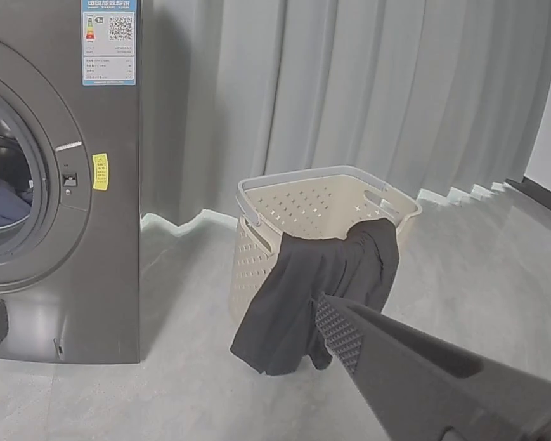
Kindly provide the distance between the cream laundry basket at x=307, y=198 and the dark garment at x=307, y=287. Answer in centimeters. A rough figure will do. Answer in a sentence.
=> As the crow flies, the cream laundry basket at x=307, y=198 to the dark garment at x=307, y=287 is 34 centimetres.
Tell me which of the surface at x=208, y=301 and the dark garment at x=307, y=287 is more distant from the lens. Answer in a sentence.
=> Checking the surface at x=208, y=301 against the dark garment at x=307, y=287, the farther from the camera turns out to be the surface at x=208, y=301.
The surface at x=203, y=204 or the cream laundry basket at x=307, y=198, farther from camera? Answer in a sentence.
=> Of the surface at x=203, y=204 and the cream laundry basket at x=307, y=198, the more remote from the camera is the surface at x=203, y=204.
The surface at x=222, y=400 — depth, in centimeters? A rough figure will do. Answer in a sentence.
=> The z-distance from the camera to the surface at x=222, y=400 is 67 centimetres.
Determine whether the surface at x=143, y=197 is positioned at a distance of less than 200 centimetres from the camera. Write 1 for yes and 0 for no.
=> 1
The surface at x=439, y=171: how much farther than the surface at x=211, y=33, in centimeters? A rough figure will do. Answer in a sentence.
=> Subtracting the depth of the surface at x=211, y=33 from that of the surface at x=439, y=171 gives 74 centimetres.
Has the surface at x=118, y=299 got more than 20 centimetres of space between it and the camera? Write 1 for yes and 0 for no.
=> 1
